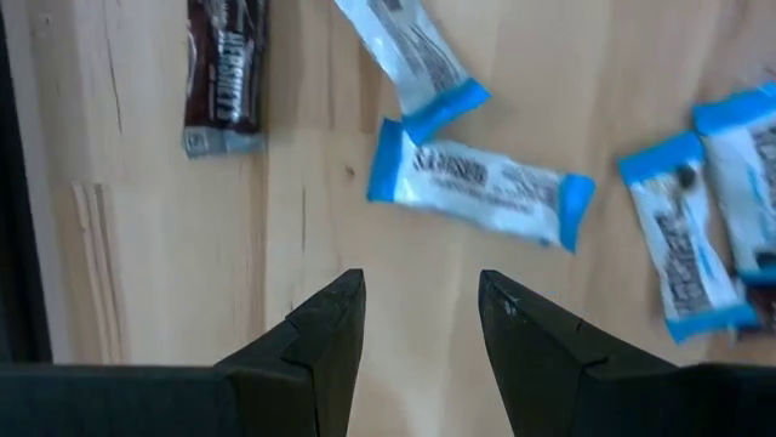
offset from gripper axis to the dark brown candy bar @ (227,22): left: 6.7 cm / up: 7.4 cm
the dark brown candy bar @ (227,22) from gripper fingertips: 11.4 cm
